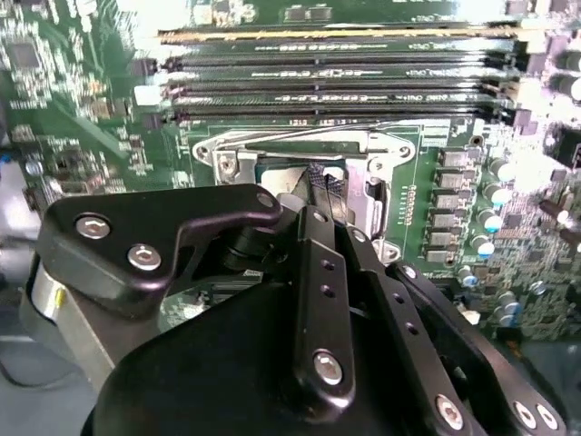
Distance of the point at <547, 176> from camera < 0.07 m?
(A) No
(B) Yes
(A)
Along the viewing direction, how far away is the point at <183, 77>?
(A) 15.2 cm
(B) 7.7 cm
(A)
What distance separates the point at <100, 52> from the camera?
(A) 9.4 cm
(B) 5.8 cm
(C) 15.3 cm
(C)
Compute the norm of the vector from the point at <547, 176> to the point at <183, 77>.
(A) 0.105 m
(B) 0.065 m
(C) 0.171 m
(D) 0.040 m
(C)
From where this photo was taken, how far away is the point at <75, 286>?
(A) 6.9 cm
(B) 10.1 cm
(A)
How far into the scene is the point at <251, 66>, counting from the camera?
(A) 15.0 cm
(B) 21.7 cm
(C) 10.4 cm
(A)
